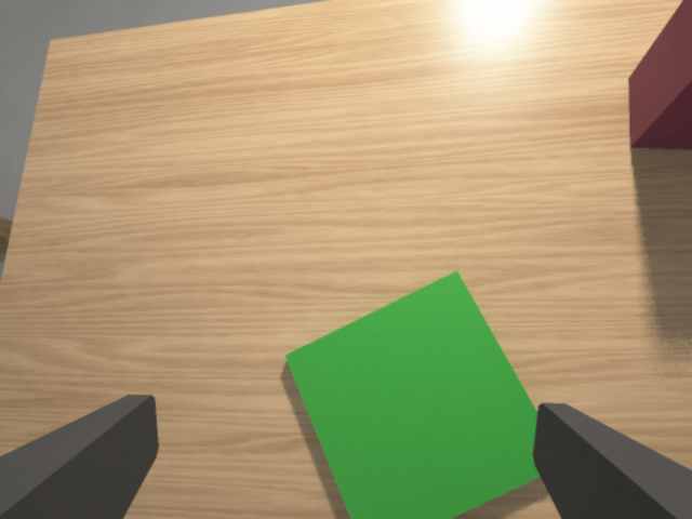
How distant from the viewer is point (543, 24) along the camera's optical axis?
252 millimetres

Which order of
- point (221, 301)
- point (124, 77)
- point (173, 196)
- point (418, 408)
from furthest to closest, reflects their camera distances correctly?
point (124, 77), point (173, 196), point (221, 301), point (418, 408)

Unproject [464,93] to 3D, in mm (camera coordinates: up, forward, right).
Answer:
(95, 249, 68)

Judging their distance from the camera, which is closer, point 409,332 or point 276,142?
point 409,332

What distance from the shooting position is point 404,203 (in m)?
0.238

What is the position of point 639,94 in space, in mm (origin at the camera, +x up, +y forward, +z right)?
(83, 220, 148)

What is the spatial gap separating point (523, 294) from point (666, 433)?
8.3 centimetres

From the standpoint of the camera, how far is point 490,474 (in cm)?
19.3

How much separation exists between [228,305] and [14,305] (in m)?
0.137

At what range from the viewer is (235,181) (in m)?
0.260

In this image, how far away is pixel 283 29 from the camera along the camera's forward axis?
0.925ft

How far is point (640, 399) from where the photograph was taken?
19.6cm

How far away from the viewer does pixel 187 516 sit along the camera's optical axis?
0.216 m

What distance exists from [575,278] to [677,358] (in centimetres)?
5.4

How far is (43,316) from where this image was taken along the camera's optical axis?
258mm

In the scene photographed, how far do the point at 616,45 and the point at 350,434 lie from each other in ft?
0.825

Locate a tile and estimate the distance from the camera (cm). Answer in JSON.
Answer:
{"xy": [418, 408], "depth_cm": 20.5}

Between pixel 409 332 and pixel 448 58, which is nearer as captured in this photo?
pixel 409 332
